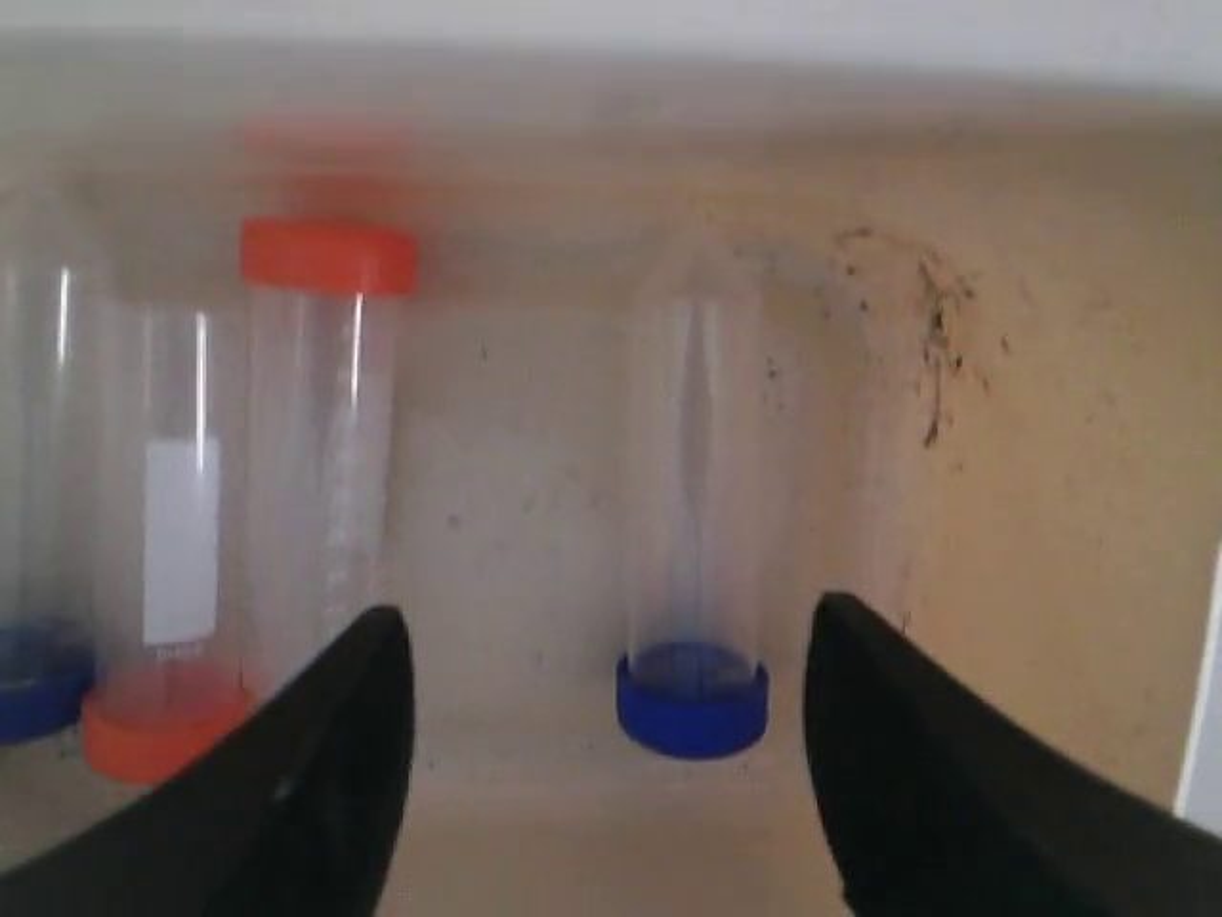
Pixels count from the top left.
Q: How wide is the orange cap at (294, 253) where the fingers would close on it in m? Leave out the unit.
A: 0.015
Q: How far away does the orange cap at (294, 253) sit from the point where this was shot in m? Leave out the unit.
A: 0.192
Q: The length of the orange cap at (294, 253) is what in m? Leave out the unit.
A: 0.035
